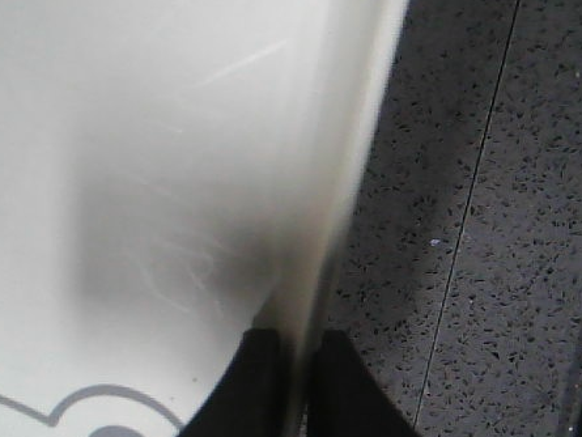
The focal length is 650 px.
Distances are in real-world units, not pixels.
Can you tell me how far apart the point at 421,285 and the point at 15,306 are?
14.9 cm

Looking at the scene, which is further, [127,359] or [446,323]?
[446,323]

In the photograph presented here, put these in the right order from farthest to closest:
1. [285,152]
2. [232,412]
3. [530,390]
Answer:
[530,390] → [285,152] → [232,412]

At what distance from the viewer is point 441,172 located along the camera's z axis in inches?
9.71

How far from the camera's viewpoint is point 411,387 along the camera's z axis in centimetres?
24.6

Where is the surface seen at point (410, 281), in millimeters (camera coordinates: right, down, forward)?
(46, 24, 247)

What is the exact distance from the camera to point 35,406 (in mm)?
149

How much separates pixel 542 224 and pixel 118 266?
0.168m

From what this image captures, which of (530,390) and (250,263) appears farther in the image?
(530,390)

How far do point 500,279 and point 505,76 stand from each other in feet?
0.255

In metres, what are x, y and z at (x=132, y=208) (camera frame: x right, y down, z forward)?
(-0.035, -0.002, 0.143)

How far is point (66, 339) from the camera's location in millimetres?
146

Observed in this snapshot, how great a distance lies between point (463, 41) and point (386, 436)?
201mm

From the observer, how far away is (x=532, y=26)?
0.809 feet

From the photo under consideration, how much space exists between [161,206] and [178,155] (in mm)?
12

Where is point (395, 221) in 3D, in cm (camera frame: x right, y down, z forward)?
(4.0, 0.1, 24.7)

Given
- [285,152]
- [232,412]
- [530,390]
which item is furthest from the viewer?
[530,390]

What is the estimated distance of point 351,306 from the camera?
249mm

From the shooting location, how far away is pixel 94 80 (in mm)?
141

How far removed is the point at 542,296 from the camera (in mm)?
244

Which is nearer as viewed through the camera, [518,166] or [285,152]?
[285,152]

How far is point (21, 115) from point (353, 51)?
75 mm

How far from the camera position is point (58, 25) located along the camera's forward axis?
13.9 cm
